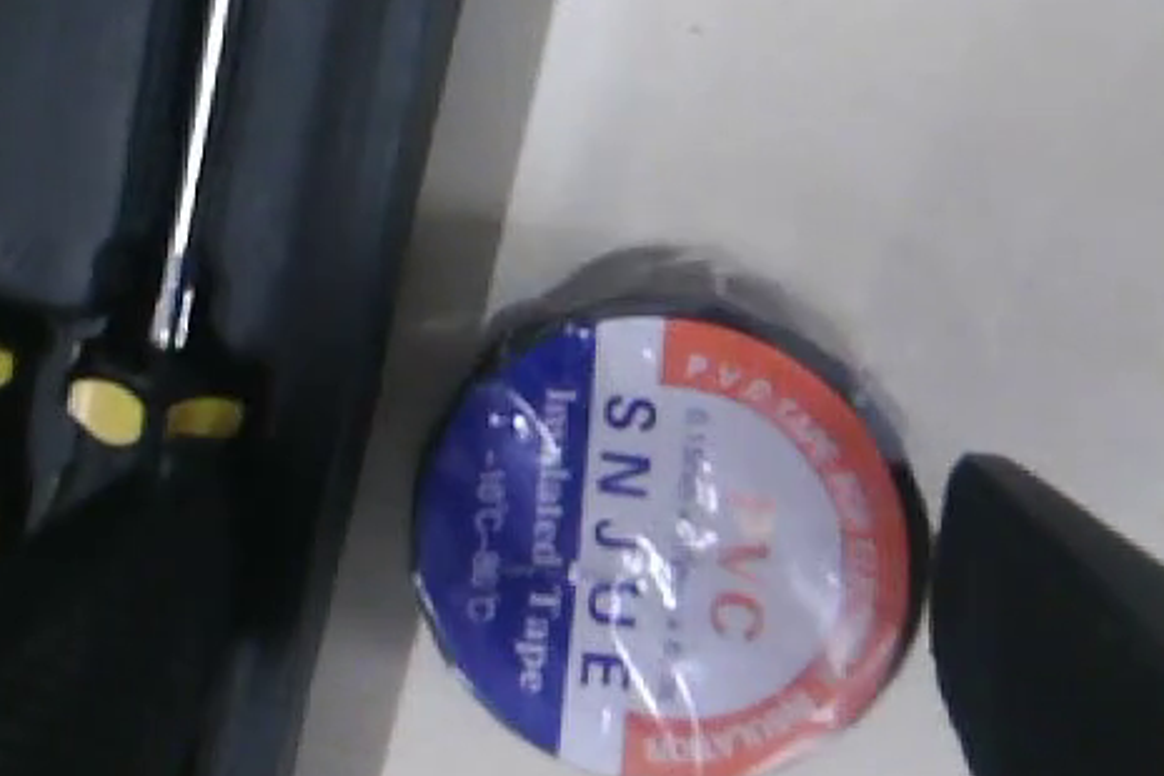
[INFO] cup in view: nope
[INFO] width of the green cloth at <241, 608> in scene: can't see any green cloth
